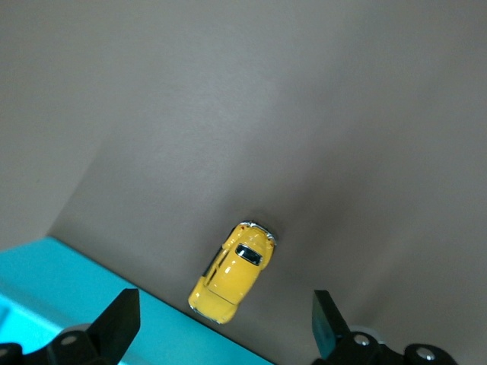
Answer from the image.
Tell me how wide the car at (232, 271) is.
4.4 cm
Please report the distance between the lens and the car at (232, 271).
26.8 cm
